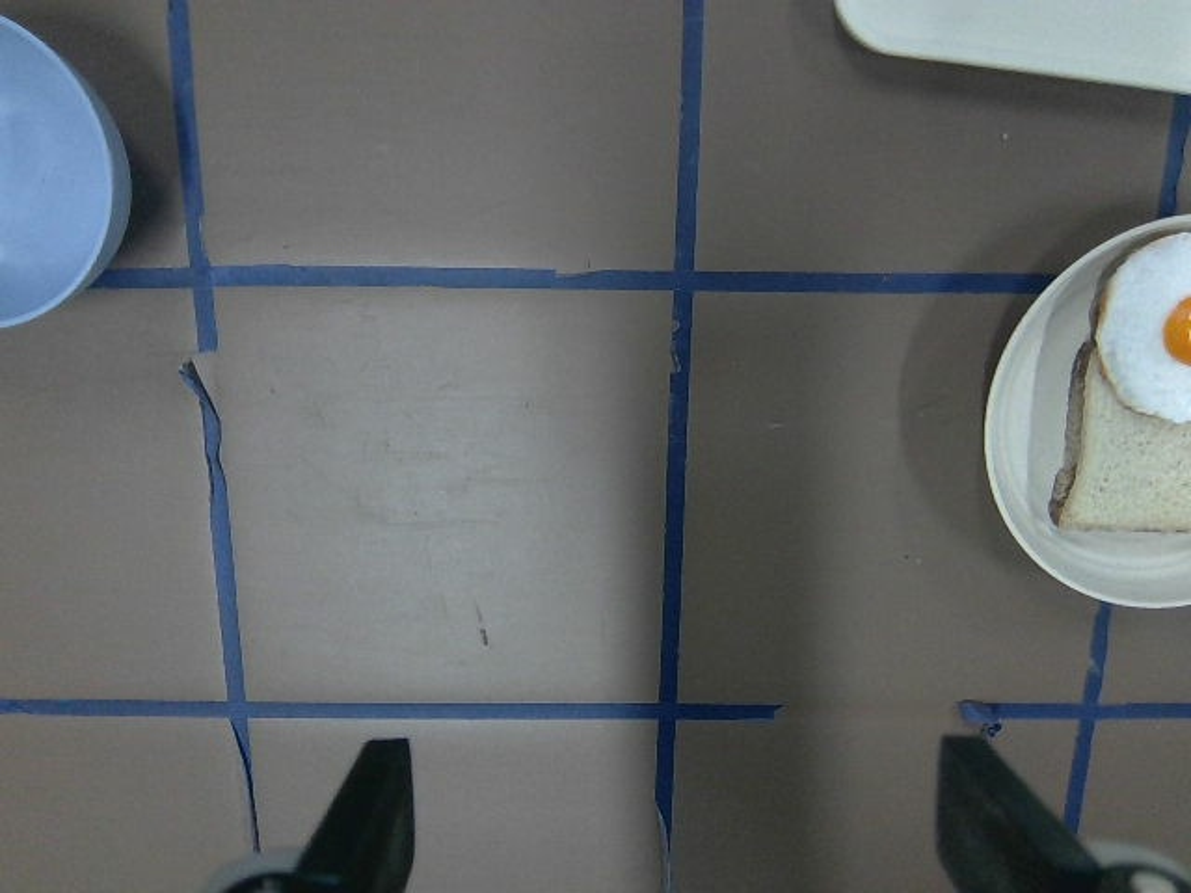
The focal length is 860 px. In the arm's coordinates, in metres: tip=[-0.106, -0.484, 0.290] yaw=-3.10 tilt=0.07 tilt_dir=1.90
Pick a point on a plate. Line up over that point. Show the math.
Plate: at (1126, 568)
Where the gripper would land: (616, 458)
Error right in the picture ~ 0.270 m
Error up in the picture ~ -0.066 m
Picture right, in the arm's axes = (cos(yaw), sin(yaw)) = (cos(-3.10), sin(-3.10)) = (-0.999, -0.042)
Picture up, in the arm's axes = (-sin(yaw), cos(yaw)) = (0.042, -0.999)
Move = error right * picture right + error up * picture up = 0.270 * (-0.999, -0.042) + (-0.066) * (0.042, -0.999) = (-0.273, 0.055) m
New position = tip + move = (-0.106, -0.484) + (-0.273, 0.055) = (-0.379, -0.429) m
Distance to move = sqrt((-0.273)**2 + 0.055**2) = 0.278 m
Lined up before moving (within 0.02 m)? 0.278 >= 0.02, so no
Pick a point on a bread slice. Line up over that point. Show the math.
Bread slice: at (1123, 479)
Where the gripper would land: (616, 458)
Error right in the picture ~ 0.259 m
Error up in the picture ~ -0.016 m
Picture right, in the arm's axes = (cos(yaw), sin(yaw)) = (cos(-3.10), sin(-3.10)) = (-0.999, -0.042)
Picture up, in the arm's axes = (-sin(yaw), cos(yaw)) = (0.042, -0.999)
Move = error right * picture right + error up * picture up = 0.259 * (-0.999, -0.042) + (-0.016) * (0.042, -0.999) = (-0.259, 0.005) m
New position = tip + move = (-0.106, -0.484) + (-0.259, 0.005) = (-0.365, -0.479) m
Distance to move = sqrt((-0.259)**2 + 0.005**2) = 0.259 m
Lined up before moving (within 0.02 m)? 0.259 >= 0.02, so no
